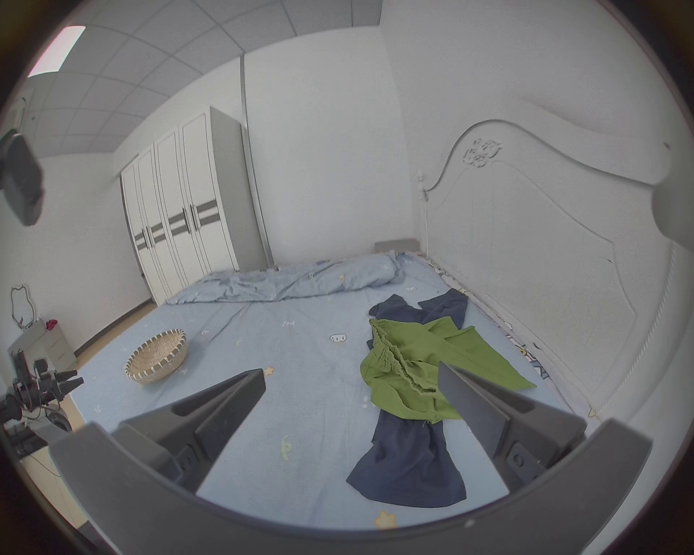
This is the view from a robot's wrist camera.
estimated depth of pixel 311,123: 1.5 metres.
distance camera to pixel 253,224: 1.8 metres.
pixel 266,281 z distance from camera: 1.0 metres.
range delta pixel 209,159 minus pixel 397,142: -0.3 metres.
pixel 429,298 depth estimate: 0.7 metres.
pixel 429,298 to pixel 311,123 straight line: 1.9 metres.
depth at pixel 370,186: 1.7 metres.
